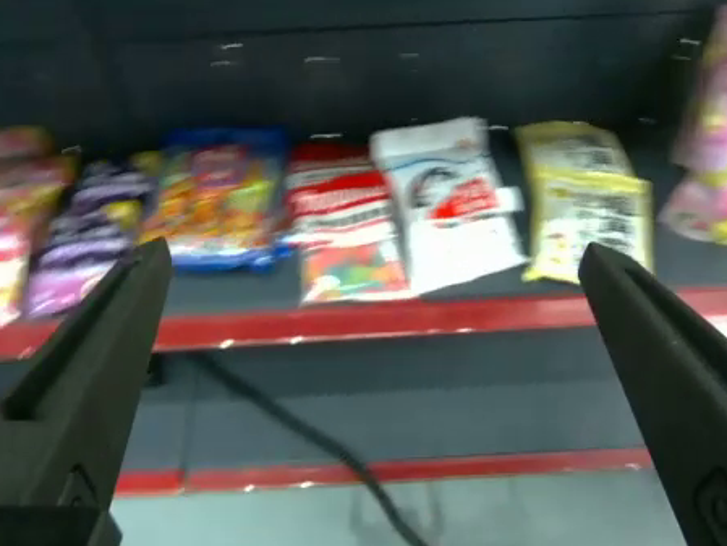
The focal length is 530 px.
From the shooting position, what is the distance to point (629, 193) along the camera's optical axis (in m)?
0.692

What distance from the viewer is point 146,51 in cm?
65.2

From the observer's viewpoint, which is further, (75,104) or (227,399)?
(227,399)

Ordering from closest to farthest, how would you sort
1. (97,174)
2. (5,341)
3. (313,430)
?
(5,341) < (97,174) < (313,430)

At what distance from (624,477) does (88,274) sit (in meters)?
0.971

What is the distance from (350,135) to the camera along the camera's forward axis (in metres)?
0.771

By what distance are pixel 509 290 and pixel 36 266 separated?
1.830ft

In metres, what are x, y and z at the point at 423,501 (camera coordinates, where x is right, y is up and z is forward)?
(0.107, -0.415, 0.965)

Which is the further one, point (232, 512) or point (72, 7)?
point (232, 512)

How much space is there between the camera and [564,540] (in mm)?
948

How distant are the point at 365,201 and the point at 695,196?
1.286 ft

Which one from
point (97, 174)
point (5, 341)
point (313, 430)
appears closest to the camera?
point (5, 341)

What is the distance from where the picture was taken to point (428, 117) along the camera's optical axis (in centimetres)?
76.4

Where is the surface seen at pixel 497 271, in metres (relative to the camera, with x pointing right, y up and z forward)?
(0.154, 0.001, 0.625)

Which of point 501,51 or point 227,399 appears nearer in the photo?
point 501,51

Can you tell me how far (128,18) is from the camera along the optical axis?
62.3 centimetres

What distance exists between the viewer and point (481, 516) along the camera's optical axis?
962 mm

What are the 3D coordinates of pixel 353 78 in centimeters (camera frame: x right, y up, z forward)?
(-1.4, 25.5, 70.8)

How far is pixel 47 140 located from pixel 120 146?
3.98 inches

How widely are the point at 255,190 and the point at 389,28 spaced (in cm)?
25.9

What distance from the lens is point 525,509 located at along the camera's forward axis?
3.183 feet

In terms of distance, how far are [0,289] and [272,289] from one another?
1.030 feet

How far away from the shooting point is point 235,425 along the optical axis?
0.917m
